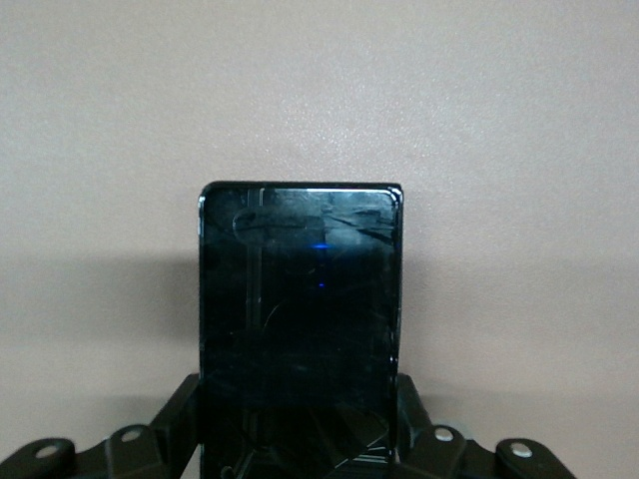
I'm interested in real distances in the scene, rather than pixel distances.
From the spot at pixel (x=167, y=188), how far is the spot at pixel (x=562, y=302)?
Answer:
15.4cm
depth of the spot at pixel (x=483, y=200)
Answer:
14.3cm
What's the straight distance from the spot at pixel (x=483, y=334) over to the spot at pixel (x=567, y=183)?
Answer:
6.5cm
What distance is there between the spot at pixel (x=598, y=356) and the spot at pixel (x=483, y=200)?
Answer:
7.5cm
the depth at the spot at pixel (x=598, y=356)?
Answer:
14.7cm
